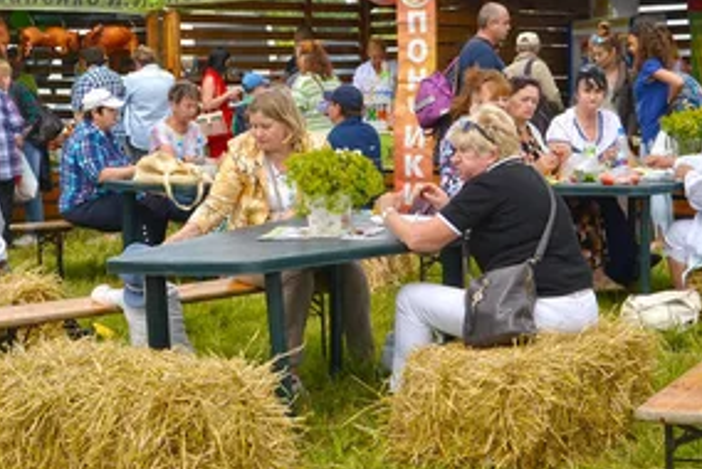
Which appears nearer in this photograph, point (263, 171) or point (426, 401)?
point (426, 401)

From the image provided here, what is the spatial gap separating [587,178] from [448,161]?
0.75 m

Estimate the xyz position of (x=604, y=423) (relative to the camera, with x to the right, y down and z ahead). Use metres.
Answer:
(0.83, 0.62, 5.40)

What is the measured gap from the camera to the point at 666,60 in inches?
399

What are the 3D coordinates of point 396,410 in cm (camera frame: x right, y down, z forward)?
(15, 59, 544)

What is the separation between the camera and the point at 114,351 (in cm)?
547

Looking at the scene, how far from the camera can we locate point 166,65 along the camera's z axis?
16.3 metres

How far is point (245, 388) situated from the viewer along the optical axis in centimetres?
521

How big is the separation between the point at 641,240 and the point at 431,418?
353cm

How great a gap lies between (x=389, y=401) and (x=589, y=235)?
342 cm

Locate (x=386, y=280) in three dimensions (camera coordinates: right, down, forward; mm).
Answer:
(206, 262, 9375)

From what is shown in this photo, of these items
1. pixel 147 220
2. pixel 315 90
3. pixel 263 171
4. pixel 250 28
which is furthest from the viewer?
pixel 250 28

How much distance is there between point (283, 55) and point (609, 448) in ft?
42.9

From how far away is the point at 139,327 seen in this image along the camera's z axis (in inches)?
262

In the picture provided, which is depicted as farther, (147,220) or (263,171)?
(147,220)

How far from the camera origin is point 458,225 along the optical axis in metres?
5.67

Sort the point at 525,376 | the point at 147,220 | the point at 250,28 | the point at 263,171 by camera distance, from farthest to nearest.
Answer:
the point at 250,28, the point at 147,220, the point at 263,171, the point at 525,376

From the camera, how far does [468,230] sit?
18.7ft

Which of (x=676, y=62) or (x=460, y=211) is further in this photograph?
(x=676, y=62)

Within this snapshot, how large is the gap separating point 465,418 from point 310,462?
1.78ft

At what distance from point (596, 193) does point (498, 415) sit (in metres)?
3.45

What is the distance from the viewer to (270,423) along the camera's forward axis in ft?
17.1

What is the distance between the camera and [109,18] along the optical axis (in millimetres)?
18781
